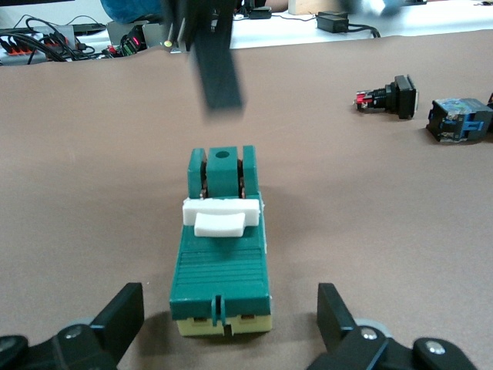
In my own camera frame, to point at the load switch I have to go up.
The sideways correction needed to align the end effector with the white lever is 0.5 cm left.
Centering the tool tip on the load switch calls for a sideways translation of 0.3 cm left.
